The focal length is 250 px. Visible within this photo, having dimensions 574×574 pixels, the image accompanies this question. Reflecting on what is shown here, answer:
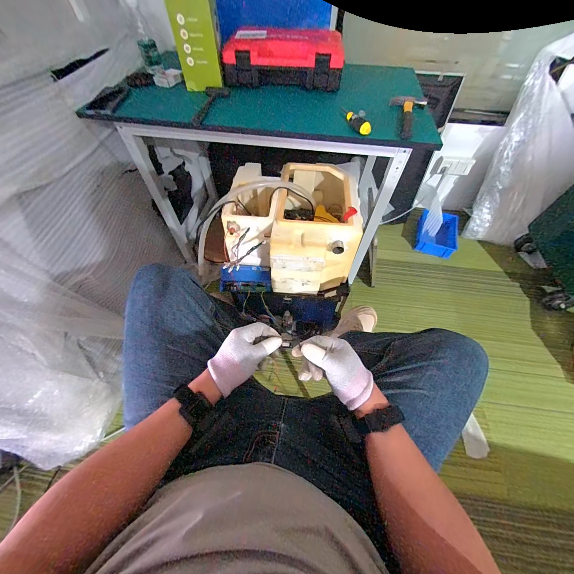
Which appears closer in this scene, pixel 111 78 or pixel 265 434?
pixel 265 434

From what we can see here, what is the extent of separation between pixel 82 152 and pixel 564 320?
6.586ft

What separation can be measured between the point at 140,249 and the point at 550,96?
1.86m

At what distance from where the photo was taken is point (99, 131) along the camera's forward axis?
2.572 feet

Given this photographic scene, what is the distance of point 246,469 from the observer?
0.988ft

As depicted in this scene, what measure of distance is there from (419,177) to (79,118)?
1.48 metres

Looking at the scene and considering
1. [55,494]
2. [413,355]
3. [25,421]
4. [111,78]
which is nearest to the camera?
[55,494]

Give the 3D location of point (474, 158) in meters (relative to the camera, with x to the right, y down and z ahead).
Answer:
(1.014, -0.691, 1.329)

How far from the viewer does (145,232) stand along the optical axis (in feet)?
3.22

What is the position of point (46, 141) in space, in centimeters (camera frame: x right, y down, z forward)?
(-61.7, -37.3, 63.0)

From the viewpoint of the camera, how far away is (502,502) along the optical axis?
2.662ft

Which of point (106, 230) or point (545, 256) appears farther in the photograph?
point (545, 256)

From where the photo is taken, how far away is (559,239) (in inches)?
46.88

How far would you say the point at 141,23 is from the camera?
78.2 cm

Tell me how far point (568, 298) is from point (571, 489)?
765mm

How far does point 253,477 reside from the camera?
288 mm

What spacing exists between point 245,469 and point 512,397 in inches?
47.38

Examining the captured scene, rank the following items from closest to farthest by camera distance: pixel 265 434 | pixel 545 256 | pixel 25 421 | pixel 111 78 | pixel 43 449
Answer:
pixel 265 434 → pixel 25 421 → pixel 43 449 → pixel 111 78 → pixel 545 256

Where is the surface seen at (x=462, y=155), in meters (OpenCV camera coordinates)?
(0.952, -0.711, 1.332)

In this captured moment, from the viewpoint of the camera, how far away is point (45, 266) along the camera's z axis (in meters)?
0.64

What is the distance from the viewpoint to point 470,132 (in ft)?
4.10

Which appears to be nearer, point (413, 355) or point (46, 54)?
point (413, 355)

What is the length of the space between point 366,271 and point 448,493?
40.44 inches
